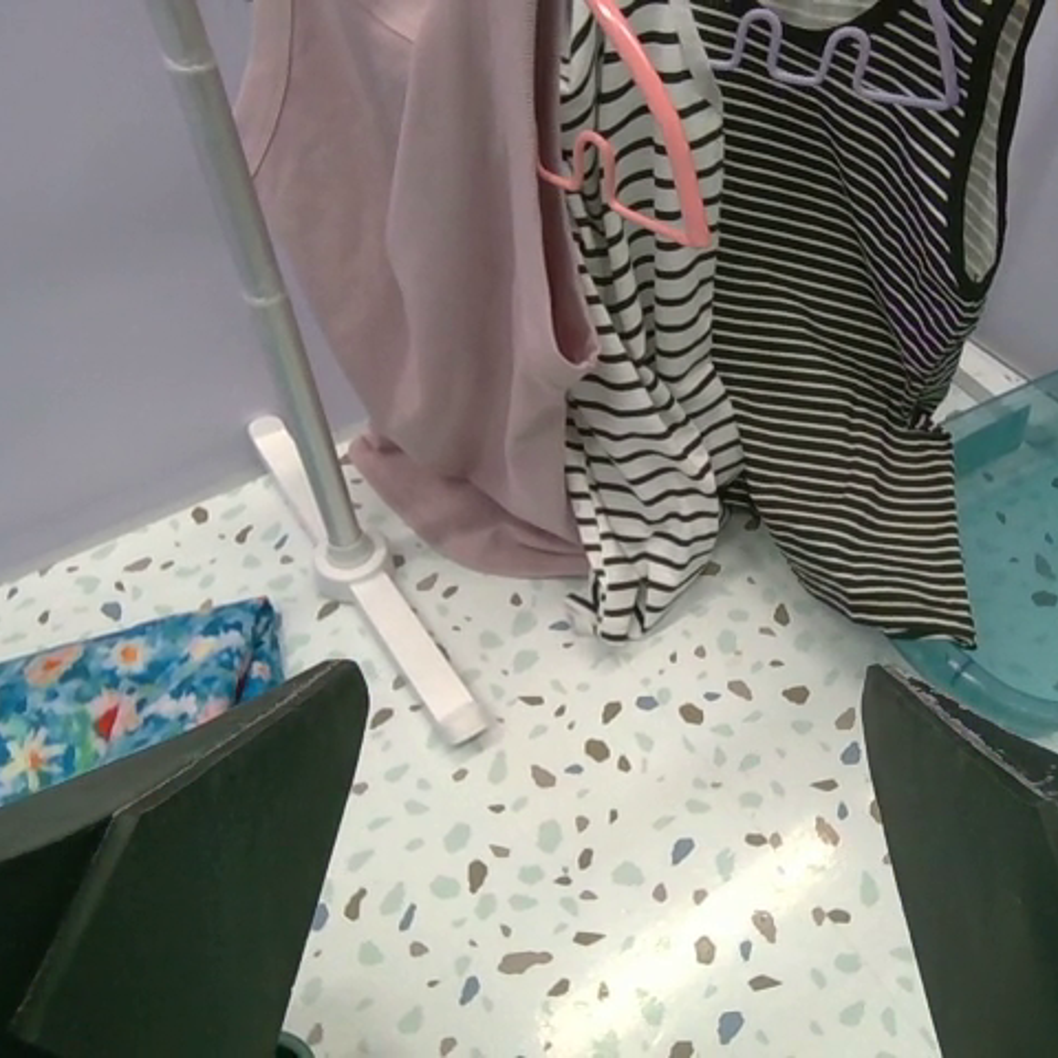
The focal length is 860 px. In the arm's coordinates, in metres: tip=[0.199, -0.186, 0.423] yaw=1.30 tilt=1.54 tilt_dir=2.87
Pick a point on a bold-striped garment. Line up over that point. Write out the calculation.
Bold-striped garment: pixel (862, 208)
Going straight down, the gripper lands: below the picture
Offset right in the picture ≈ 0.132 m
Offset up in the picture ≈ 0.393 m
Picture right, in the arm's axes = (cos(yaw), sin(yaw)) = (cos(1.30), sin(1.30)) = (0.267, 0.964)
Picture up, in the arm's axes = (-sin(yaw), cos(yaw)) = (-0.964, 0.267)
Move = offset right × picture right + offset up × picture up = 0.132 × (0.267, 0.964) + 0.393 × (-0.964, 0.267) = (-0.344, 0.232) m
Target = tip + move = (0.199, -0.186) + (-0.344, 0.232) = (-0.145, 0.046) m
Length of the move = √((-0.344)² + 0.232²) = 0.415 m
Lined up already (within 0.02 m)? 0.415 ≥ 0.02, so no
